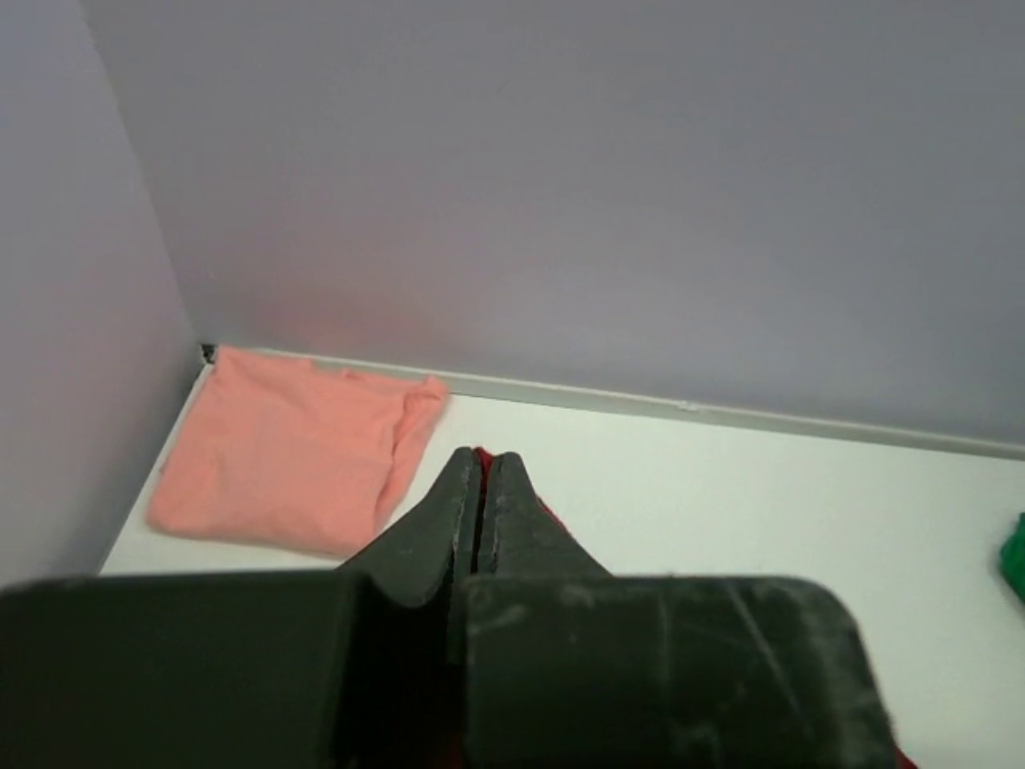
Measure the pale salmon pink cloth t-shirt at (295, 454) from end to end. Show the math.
Actual size ≈ 23.7 cm
Edges: (180, 438), (413, 471)
Apparent size = √((413 - 180)² + (471 - 438)²) = 235 px
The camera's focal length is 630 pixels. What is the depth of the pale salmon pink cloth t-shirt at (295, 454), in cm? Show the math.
Depth = focal length × actual size / apparent size = 630 × 23.7 / 235 = 63.5 cm
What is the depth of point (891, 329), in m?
0.708
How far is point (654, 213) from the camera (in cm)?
61.3
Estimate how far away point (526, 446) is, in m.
0.723
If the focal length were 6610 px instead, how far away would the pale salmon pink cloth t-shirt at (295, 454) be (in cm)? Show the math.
Depth = focal length × actual size / apparent size = 6610 × 23.7 / 235 = 666.6 cm
